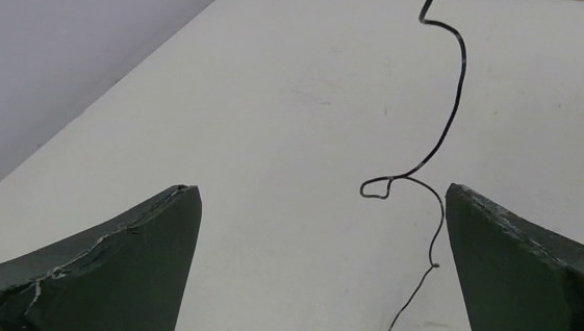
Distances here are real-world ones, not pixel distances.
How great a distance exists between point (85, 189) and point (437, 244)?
0.344 m

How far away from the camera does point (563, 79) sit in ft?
1.503

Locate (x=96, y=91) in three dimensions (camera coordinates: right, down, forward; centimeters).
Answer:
(-25.4, -9.8, 60.2)

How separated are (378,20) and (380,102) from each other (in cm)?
17.2

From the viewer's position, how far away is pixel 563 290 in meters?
0.074

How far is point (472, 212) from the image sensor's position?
120 millimetres

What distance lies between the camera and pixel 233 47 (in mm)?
609

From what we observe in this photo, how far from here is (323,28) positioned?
60.2cm

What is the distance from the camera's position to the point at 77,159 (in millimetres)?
504

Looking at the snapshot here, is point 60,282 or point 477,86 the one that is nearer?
point 60,282

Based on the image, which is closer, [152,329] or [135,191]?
[152,329]

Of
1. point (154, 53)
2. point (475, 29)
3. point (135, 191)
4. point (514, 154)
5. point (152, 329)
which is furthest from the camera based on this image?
point (154, 53)

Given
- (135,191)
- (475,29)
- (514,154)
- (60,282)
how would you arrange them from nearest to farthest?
(60,282) < (514,154) < (135,191) < (475,29)

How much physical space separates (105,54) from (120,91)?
5.9cm

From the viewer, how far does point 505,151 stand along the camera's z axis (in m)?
0.409

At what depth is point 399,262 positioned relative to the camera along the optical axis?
0.353m

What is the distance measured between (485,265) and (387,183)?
0.299 m

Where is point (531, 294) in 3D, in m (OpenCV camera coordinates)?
(0.047, 0.025, 0.086)

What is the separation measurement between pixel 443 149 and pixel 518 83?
131 mm

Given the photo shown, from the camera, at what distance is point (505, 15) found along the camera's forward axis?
1.823ft

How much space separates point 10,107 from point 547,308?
1.885 ft

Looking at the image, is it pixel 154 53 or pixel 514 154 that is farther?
pixel 154 53

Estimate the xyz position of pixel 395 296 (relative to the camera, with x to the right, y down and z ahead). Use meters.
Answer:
(0.077, 0.097, 0.336)
